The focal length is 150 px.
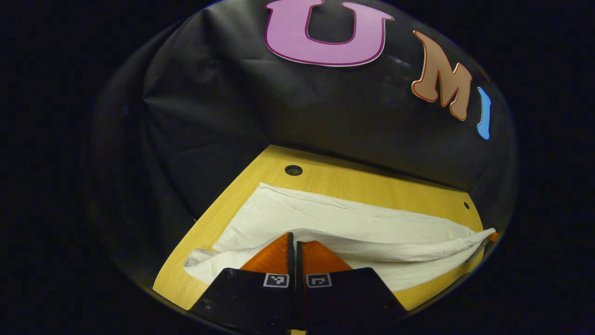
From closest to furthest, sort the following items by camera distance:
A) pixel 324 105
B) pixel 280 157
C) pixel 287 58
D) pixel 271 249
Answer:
pixel 271 249, pixel 287 58, pixel 324 105, pixel 280 157

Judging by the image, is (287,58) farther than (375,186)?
No

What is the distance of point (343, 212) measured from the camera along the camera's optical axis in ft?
1.010

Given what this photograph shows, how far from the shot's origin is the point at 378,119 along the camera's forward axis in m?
0.327

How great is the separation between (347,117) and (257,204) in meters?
0.326

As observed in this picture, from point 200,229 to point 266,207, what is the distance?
0.519 feet

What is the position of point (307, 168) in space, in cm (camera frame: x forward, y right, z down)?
(44.2, 3.2, -0.4)

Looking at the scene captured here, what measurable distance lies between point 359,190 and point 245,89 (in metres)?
0.452

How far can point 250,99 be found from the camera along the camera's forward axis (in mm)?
369

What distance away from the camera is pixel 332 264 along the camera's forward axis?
3.18 inches

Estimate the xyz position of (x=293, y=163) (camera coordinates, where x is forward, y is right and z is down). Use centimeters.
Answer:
(45.3, -1.1, -2.1)

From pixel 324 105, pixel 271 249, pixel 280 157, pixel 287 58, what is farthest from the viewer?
pixel 280 157

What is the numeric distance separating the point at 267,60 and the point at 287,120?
0.204m

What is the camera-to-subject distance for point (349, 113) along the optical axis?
0.338 meters

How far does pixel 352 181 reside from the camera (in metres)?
0.409

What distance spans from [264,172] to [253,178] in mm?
39

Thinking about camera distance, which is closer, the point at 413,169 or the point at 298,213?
the point at 298,213

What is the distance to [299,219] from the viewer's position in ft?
0.930

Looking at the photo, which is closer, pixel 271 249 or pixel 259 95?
pixel 271 249

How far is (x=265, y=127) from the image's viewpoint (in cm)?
44.6

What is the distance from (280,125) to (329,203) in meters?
0.285

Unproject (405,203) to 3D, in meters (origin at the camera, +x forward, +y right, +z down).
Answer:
(0.349, 0.324, 0.116)

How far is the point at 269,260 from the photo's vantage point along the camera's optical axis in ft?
0.282
